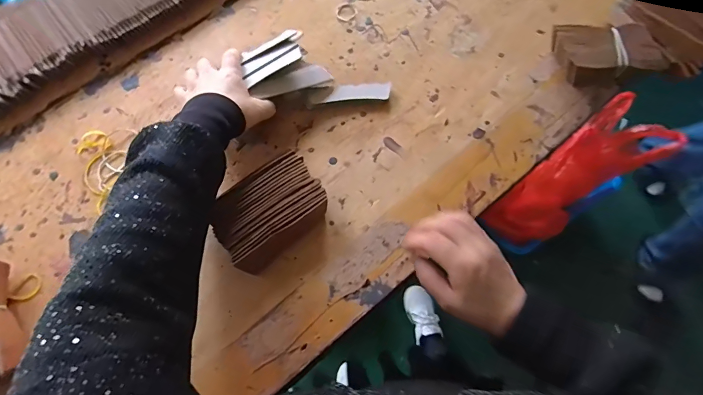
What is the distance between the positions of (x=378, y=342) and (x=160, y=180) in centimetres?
101.3

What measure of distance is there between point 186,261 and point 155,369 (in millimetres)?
103

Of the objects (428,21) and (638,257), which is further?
(638,257)

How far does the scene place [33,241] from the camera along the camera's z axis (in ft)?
1.440

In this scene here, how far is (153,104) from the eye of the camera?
1.662ft

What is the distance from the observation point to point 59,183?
0.463 meters

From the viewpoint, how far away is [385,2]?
56.3 cm

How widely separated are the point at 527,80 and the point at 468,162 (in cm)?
15.3

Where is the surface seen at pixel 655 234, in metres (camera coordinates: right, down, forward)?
(0.931, 0.113, 1.167)

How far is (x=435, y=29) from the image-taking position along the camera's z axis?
54.8cm

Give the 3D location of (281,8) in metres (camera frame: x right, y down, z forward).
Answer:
(-0.101, -0.275, 0.555)

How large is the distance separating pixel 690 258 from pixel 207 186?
131.5 centimetres

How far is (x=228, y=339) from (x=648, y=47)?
63.1 centimetres

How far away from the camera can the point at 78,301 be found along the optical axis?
248mm

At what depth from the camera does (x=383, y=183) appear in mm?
468

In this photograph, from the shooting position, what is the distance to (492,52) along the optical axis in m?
0.534

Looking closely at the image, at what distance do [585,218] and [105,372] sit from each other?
134.7 centimetres

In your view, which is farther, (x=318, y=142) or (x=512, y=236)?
(x=512, y=236)

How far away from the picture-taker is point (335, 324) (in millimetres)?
412

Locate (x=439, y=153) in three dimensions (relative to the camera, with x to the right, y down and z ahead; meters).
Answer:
(0.111, -0.055, 0.480)

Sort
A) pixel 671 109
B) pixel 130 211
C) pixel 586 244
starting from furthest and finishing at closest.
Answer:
pixel 671 109 > pixel 586 244 > pixel 130 211

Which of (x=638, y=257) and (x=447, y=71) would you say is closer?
(x=447, y=71)

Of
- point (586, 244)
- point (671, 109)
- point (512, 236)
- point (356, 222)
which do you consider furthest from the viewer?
point (671, 109)
